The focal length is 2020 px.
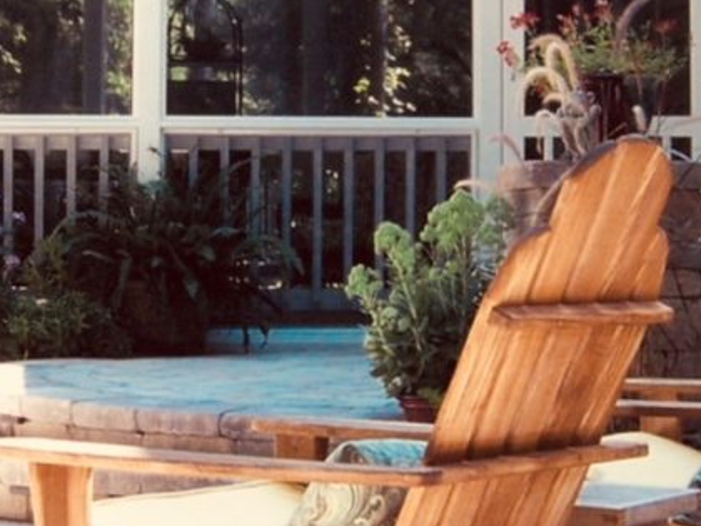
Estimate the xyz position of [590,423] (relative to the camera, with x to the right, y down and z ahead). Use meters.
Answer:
(0.32, 0.22, 2.79)

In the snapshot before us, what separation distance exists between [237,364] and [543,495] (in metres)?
4.93

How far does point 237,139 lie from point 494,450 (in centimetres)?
642

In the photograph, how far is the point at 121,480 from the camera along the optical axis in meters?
6.00

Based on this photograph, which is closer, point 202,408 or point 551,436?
point 551,436

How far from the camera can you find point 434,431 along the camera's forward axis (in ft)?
8.63

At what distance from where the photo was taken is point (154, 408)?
5916 mm

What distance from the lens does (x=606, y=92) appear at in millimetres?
6601

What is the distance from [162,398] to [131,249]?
2024 millimetres

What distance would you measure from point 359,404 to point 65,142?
9.74ft

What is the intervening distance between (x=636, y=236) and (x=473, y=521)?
443 mm

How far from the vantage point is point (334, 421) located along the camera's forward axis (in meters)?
3.42

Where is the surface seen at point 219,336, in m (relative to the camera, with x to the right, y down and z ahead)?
(-0.57, 0.32, 8.78)

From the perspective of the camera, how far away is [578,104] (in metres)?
6.12

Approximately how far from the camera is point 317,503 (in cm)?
272

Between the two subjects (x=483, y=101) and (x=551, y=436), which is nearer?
(x=551, y=436)

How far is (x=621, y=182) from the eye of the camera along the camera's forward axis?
2.66 metres

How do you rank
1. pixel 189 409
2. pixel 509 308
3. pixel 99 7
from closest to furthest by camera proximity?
pixel 509 308 → pixel 189 409 → pixel 99 7

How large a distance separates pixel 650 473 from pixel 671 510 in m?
0.53

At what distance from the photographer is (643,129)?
646 cm

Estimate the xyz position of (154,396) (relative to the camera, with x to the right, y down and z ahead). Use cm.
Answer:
(-61, 41, 624)

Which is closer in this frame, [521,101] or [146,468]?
[146,468]

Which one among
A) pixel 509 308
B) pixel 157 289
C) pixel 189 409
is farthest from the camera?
pixel 157 289
